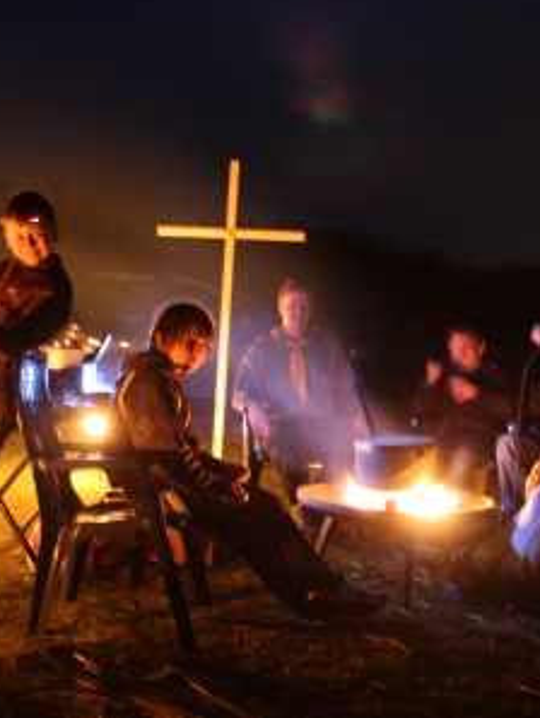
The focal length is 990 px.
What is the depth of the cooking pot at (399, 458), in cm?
373.0
